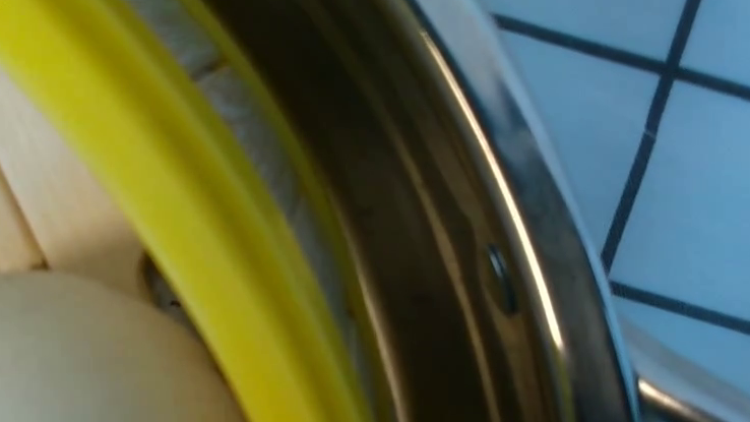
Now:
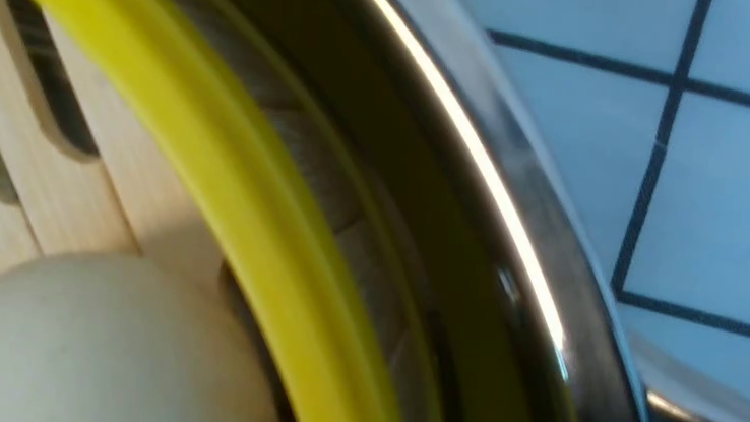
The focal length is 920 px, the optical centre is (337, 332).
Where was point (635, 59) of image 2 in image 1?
[626, 46]
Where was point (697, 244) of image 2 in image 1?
[683, 234]
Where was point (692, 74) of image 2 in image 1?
[683, 63]
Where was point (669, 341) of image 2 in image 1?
[652, 331]
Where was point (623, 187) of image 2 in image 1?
[611, 175]
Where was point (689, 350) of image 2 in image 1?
[672, 341]
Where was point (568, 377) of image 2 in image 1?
[555, 355]
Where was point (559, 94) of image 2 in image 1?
[549, 78]
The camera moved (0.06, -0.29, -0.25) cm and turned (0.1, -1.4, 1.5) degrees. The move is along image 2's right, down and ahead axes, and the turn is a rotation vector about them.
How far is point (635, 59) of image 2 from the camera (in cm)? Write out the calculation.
In image 1: (626, 46)
Lens distortion: small
With the camera's turn undone = (626, 46) rotated by (-0.1, 1.4, -1.5) degrees = (643, 38)
Parallax in y = 38 - 59 = -21 px
Pixels from centre = 38 - 332 = -294 px
Depth = (focal length * move down - pixels from centre * move ahead) / parallax = (920 * (-0.29) - (-294) * (-0.25)) / (-21) = (-266.8 - 73.5) / (-21) = -340.3 / (-21) = 16.2 cm
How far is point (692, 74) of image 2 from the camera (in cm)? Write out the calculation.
In image 1: (683, 63)
Lens distortion: small
With the camera's turn undone = (683, 63) rotated by (-0.1, 1.4, -1.5) degrees = (701, 53)
Parallax in y = 53 - 74 = -21 px
Pixels from centre = 53 - 332 = -279 px
Depth = (focal length * move down - pixels from centre * move ahead) / parallax = (920 * (-0.29) - (-279) * (-0.25)) / (-21) = (-266.8 - 69.75) / (-21) = -336.55 / (-21) = 16.0 cm
